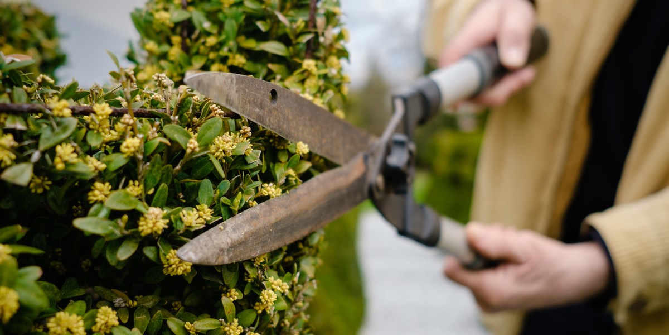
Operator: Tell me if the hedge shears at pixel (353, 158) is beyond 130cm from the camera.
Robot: No.
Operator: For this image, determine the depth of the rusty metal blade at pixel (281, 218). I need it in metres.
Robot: 0.542m.
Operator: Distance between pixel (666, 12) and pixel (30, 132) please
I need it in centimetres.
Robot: 112.0cm.
